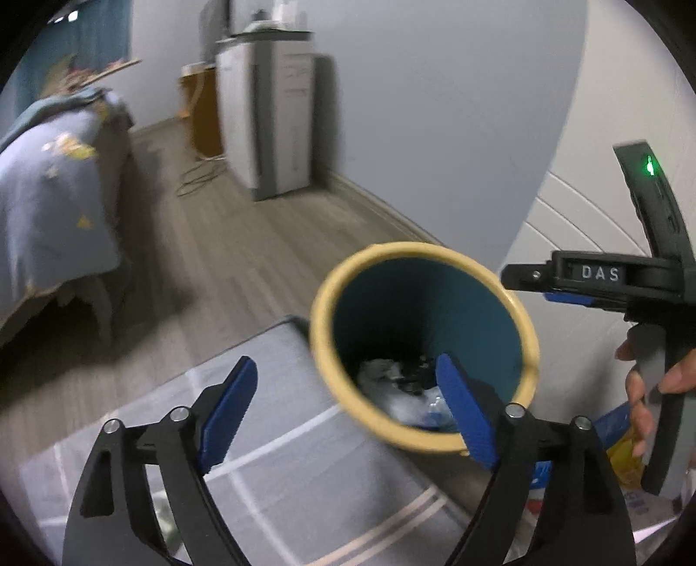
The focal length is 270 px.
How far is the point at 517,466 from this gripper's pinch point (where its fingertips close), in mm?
95

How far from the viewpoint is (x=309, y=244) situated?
0.736m

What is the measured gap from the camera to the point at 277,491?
17.1 cm

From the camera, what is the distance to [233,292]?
59.9 cm

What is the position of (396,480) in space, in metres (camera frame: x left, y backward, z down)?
(-0.041, -0.183, 0.164)

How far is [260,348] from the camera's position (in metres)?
0.261

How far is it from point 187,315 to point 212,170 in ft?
2.797

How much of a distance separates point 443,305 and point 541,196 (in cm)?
22.3

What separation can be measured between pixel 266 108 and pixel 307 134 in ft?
0.626

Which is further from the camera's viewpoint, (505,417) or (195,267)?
(195,267)

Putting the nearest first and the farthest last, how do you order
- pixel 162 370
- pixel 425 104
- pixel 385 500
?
1. pixel 385 500
2. pixel 162 370
3. pixel 425 104

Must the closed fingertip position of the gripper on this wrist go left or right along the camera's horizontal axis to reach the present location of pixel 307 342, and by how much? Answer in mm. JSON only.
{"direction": "left", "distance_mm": 43}

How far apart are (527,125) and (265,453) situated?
622 millimetres

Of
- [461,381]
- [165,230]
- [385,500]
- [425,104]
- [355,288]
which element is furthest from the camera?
[165,230]

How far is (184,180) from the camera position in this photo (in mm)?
994

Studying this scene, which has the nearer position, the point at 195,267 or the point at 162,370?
the point at 162,370

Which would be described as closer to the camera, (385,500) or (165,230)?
(385,500)

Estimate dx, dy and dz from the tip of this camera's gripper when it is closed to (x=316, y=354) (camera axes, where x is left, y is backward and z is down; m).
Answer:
(0.029, -0.099, 0.024)

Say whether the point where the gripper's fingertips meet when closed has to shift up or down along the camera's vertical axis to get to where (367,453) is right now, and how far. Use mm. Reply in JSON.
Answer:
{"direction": "down", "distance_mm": 109}

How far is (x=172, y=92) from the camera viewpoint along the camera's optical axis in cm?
169.5

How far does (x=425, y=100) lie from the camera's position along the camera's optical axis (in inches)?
19.46

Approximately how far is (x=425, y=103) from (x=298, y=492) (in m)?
0.718

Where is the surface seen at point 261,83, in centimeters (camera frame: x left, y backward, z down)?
(25.7, -58.5, -59.7)

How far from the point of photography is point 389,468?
0.191 metres

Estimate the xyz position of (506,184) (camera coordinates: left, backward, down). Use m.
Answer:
(-0.321, -0.450, -0.211)

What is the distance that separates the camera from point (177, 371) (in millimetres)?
447

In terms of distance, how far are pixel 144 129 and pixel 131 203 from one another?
190.3cm
